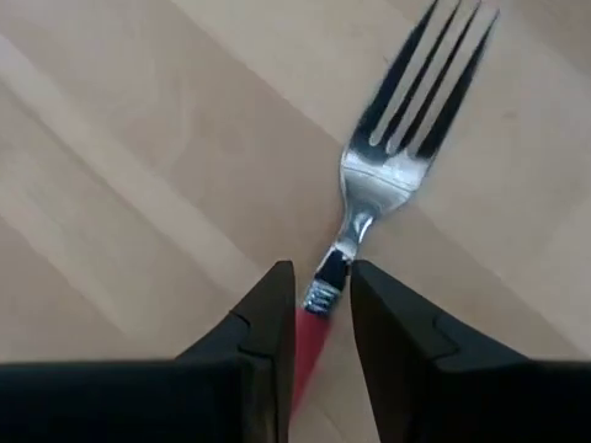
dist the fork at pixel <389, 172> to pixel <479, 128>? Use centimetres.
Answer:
3.4 centimeters
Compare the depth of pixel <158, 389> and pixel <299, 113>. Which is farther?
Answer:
Pixel <299, 113>
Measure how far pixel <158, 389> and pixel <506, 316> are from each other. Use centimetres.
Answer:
12.7 centimeters
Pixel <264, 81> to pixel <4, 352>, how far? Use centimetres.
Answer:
12.7 centimeters
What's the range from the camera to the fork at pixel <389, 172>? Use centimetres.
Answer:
13.5 centimeters
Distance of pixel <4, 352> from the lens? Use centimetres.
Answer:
13.1 centimeters
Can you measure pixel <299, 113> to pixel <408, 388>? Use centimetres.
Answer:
9.5 centimeters
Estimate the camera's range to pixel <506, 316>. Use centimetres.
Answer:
13.2 centimeters
